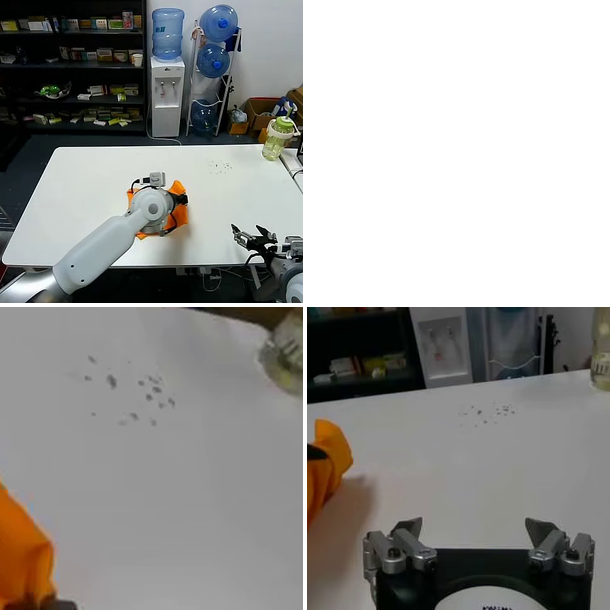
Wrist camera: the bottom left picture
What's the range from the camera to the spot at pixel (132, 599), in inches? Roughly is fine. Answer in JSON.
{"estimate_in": 15}
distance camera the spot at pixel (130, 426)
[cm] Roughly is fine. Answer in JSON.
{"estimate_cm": 50}
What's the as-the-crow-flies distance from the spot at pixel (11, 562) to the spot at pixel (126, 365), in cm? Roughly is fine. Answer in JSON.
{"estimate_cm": 33}
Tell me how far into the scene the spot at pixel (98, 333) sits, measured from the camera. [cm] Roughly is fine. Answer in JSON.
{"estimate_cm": 56}
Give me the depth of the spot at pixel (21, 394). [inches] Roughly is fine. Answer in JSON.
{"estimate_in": 17}
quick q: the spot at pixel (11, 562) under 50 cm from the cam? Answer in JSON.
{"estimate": true}
